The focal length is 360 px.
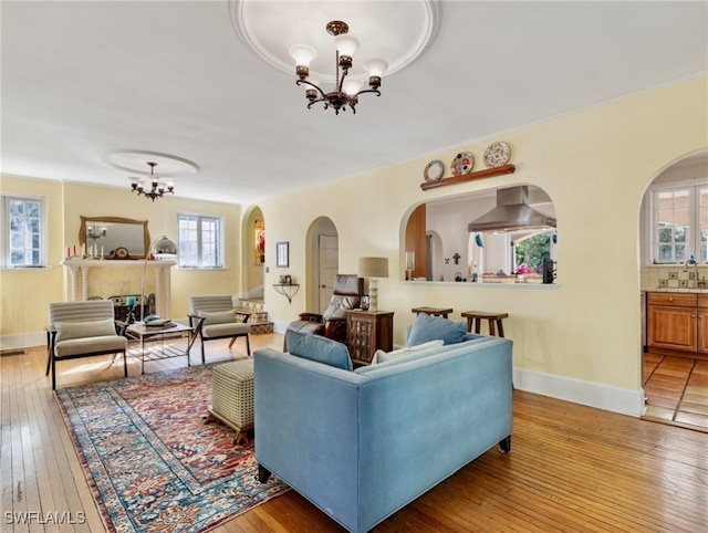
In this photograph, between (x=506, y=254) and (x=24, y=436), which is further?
(x=506, y=254)

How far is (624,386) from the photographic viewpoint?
10.6 feet

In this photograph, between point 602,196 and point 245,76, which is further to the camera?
point 602,196

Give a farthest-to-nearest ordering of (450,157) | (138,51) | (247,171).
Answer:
(247,171) → (450,157) → (138,51)

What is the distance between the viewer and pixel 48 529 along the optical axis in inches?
71.5

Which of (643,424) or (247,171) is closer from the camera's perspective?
(643,424)

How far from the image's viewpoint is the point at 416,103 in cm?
329

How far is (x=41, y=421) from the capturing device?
3.10 m

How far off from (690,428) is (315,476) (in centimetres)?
309

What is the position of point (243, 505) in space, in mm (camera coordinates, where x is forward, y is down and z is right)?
(1995, 1322, -608)

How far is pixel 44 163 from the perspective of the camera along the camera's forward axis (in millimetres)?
5156

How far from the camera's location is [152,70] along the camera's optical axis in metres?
2.71

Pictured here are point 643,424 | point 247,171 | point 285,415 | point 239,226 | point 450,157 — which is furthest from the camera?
point 239,226

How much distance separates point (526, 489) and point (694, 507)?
85cm

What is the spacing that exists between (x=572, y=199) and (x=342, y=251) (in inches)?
135

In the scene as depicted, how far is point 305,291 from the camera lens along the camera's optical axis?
6.88m

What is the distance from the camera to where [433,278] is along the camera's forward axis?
8688 millimetres

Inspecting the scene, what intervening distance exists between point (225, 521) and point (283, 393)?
2.27ft

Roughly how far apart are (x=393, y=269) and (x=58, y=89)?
402cm

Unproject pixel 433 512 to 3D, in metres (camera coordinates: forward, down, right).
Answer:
(1.94, 1.32, 0.42)

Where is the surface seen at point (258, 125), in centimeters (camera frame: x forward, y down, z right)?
(382, -149, -101)

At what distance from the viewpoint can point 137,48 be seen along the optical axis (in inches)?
95.5

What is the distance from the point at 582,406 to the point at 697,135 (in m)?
2.50
